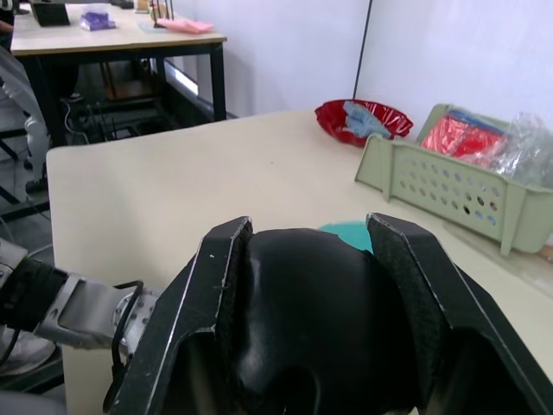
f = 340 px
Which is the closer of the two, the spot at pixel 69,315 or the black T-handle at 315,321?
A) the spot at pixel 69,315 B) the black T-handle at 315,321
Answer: B) the black T-handle at 315,321
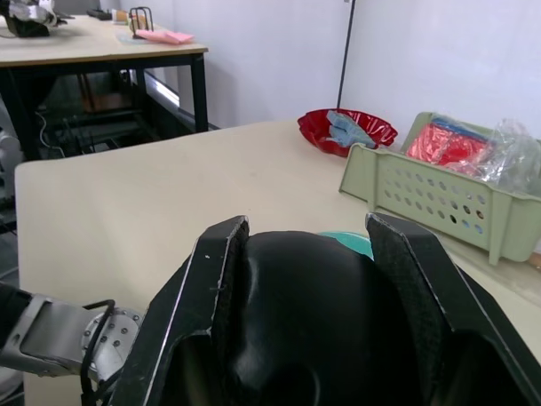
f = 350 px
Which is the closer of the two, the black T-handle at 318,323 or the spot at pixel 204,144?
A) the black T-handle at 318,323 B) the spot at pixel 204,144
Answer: A) the black T-handle at 318,323
